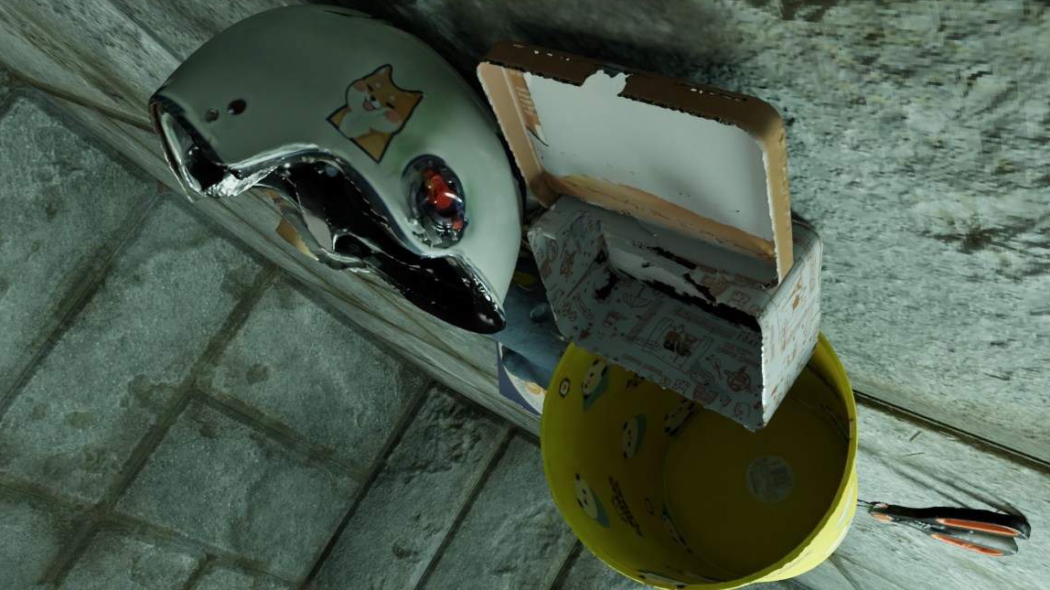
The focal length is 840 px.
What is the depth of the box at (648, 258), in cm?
51.7
